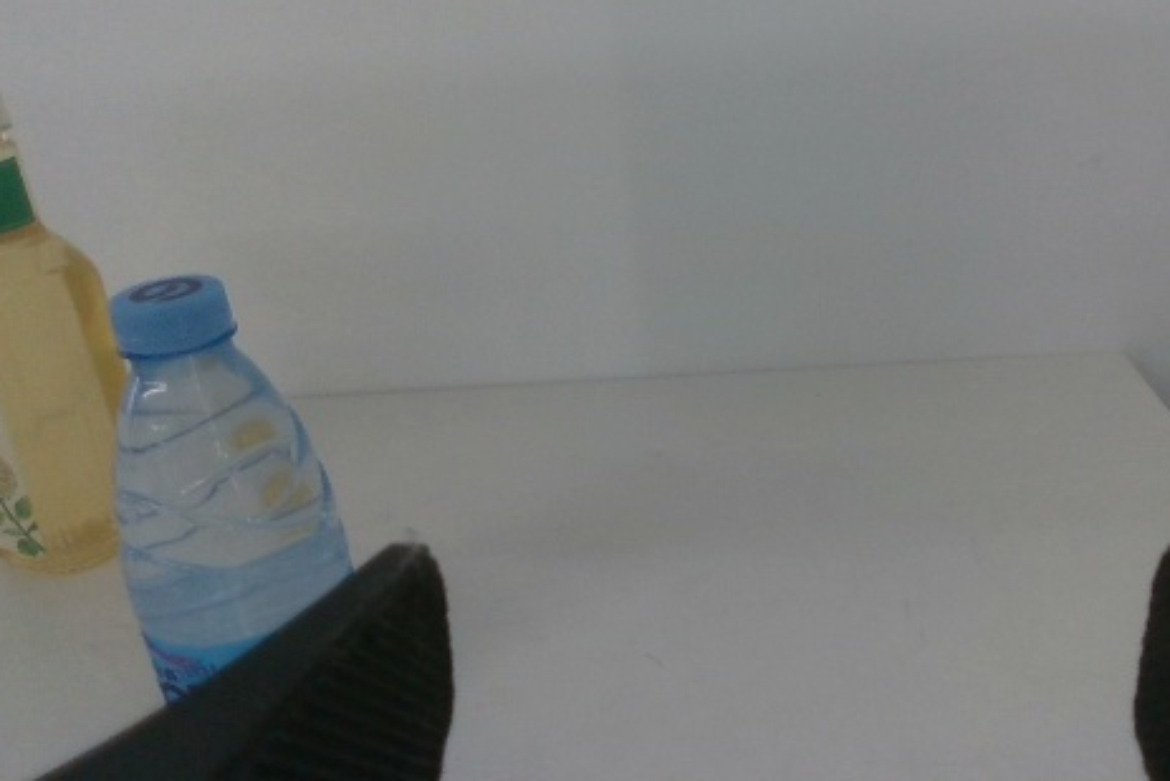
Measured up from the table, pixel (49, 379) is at 89 mm.
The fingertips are 190 mm off the table.
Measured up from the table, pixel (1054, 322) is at 20 mm.
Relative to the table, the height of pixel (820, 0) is 204 mm.
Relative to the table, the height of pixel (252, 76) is 184 mm.
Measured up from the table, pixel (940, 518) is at 0 mm.
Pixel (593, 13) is 205 mm above the table.
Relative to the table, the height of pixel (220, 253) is 90 mm.
